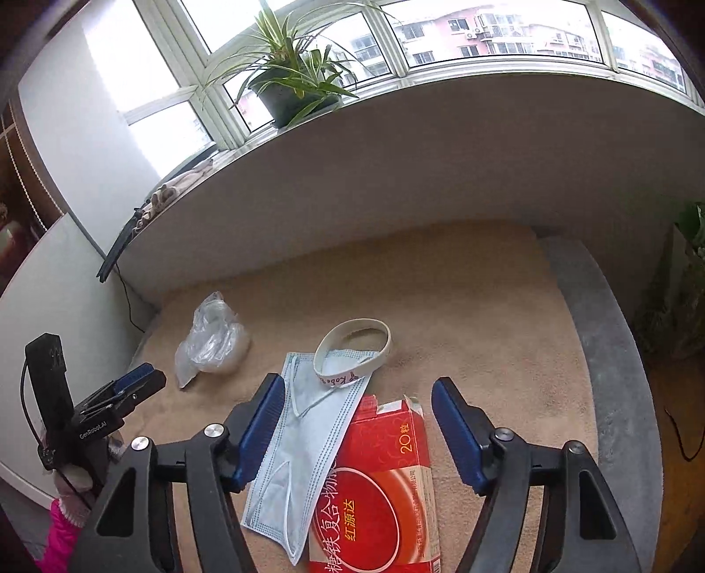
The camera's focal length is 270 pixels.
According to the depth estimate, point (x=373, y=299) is 27.3 cm from the camera.
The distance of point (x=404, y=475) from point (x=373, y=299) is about 17.5 cm.
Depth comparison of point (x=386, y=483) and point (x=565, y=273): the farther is point (x=565, y=273).
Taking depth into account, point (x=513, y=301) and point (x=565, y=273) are 7.4 cm apart.
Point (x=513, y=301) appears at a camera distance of 21.0 cm.
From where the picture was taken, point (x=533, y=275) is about 21.7 cm away.
